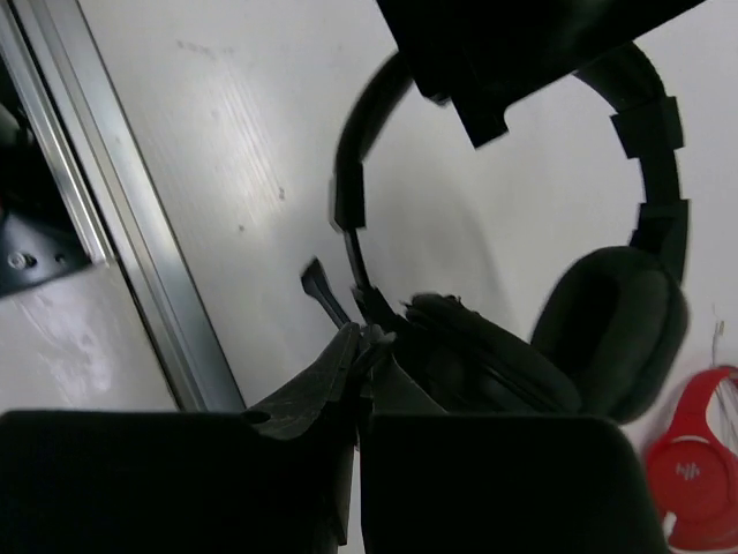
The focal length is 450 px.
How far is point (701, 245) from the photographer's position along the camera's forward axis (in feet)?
1.514

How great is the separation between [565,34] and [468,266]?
28.8cm

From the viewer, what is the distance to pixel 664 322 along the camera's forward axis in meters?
0.196

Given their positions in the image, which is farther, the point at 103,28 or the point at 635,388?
the point at 103,28

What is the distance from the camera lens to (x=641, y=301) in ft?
0.654

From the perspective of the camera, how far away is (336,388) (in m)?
0.089

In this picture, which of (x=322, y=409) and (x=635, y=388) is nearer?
(x=322, y=409)

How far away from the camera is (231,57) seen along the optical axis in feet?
1.139

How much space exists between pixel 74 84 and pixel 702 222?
57.9 centimetres

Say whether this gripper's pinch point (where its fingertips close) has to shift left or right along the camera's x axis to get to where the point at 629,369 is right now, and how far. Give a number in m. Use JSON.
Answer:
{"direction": "right", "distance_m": 0.111}

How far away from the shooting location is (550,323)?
0.725 feet

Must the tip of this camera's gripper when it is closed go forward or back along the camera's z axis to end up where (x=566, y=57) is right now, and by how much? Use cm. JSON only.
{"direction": "back", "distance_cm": 3.9}

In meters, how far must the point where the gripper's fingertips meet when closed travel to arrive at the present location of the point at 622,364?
0.118

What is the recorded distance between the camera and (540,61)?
112 mm

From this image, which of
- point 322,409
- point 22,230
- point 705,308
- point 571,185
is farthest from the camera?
point 705,308

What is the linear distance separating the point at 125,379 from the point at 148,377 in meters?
0.015

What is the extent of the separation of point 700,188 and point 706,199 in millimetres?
13

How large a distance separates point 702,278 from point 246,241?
449 mm

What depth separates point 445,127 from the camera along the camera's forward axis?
1.285 ft

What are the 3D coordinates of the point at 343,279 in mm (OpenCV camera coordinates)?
(-29, 5, 359)

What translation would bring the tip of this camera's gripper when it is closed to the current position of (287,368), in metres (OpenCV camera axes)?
(-0.064, 0.053, 0.195)

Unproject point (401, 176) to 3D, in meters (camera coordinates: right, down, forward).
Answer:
(0.019, -0.081, 0.378)

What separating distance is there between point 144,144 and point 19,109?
3.12 inches

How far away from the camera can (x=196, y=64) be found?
13.38 inches

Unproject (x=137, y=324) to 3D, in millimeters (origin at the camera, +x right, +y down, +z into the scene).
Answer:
(-168, 36, 314)

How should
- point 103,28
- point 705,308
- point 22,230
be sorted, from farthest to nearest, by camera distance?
point 705,308 → point 103,28 → point 22,230

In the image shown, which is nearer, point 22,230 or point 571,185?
point 22,230
